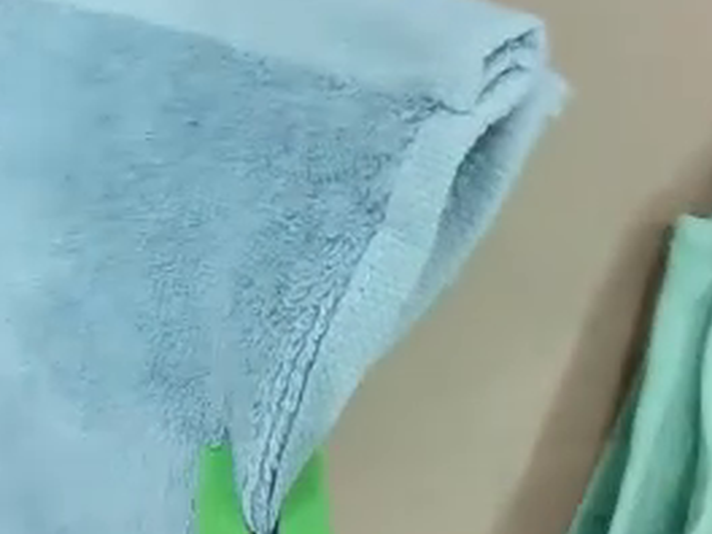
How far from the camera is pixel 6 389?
212 millimetres

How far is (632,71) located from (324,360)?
17.6 centimetres

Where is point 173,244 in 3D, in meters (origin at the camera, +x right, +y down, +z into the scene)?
(-0.040, -0.005, 0.211)

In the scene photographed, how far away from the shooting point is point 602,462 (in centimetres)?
31.6

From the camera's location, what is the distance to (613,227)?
29.4 cm

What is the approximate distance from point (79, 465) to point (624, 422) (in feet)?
0.590

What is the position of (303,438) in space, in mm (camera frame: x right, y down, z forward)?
(-7, 24, 134)

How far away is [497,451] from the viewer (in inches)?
12.16

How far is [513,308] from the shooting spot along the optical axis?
29.3 centimetres

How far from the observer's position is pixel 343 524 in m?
0.303

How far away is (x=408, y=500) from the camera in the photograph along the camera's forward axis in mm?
306

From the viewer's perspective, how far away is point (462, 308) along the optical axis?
0.288m

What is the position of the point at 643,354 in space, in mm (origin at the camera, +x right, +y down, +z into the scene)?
(95, 29, 313)

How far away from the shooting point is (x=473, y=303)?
0.288 meters
